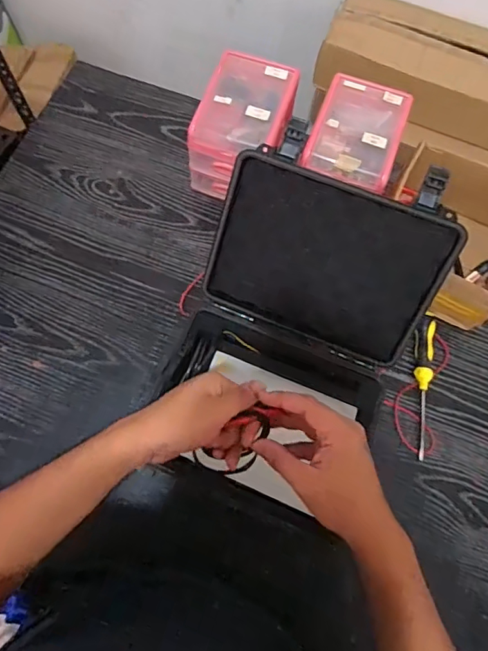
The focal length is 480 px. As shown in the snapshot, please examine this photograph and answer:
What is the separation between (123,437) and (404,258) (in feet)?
1.215

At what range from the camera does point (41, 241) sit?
0.784 metres

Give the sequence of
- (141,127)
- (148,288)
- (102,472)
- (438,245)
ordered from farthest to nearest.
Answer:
(141,127) → (148,288) → (438,245) → (102,472)

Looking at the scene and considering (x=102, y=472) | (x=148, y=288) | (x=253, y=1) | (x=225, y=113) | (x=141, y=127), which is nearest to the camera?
(x=102, y=472)

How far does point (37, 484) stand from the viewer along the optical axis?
428mm

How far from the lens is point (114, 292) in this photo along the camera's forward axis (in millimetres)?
774

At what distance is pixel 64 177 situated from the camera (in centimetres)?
81.7

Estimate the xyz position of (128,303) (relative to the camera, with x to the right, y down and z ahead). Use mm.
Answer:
(-186, -39, 768)

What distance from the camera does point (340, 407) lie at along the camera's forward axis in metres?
0.666

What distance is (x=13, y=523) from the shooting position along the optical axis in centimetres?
41.8

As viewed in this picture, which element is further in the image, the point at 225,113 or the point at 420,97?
the point at 420,97

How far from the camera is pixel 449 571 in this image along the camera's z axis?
0.684 m

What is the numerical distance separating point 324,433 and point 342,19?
0.899 m

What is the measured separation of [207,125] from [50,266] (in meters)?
0.342

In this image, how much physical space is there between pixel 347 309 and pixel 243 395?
0.729 ft

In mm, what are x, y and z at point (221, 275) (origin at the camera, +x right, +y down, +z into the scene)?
(-31, -69, 640)

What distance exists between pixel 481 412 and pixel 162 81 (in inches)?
47.89

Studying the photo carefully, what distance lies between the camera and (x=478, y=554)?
2.271ft

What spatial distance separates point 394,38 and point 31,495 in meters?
1.002

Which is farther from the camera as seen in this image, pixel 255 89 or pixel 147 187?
pixel 147 187

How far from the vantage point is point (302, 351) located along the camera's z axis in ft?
2.193

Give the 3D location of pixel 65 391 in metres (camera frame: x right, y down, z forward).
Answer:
(-0.261, 0.091, 0.716)

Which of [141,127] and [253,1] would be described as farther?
[253,1]
